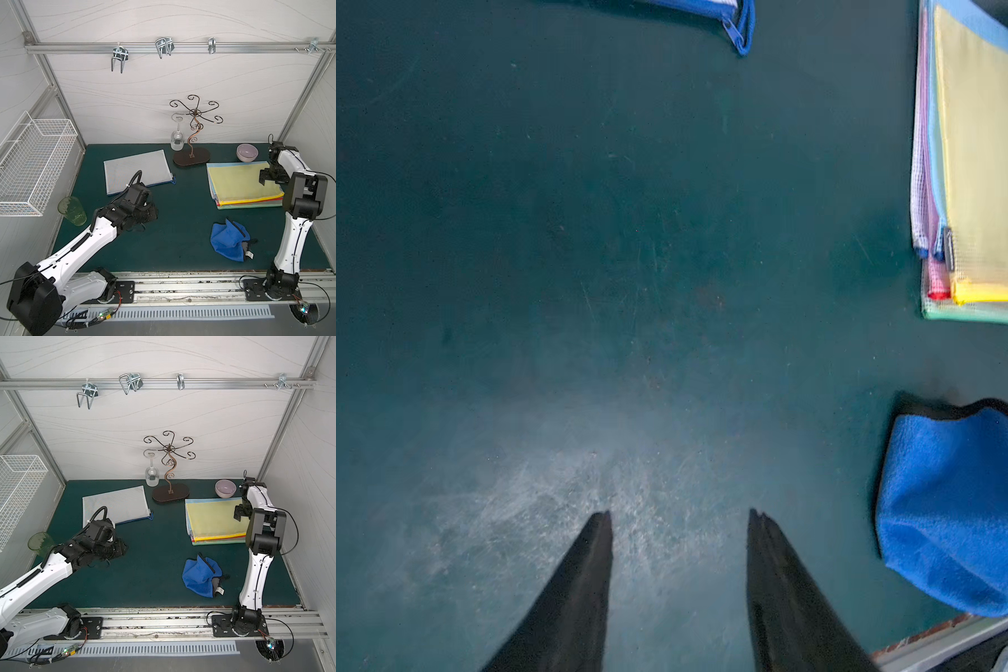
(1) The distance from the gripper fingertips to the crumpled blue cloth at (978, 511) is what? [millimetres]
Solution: 278 millimetres
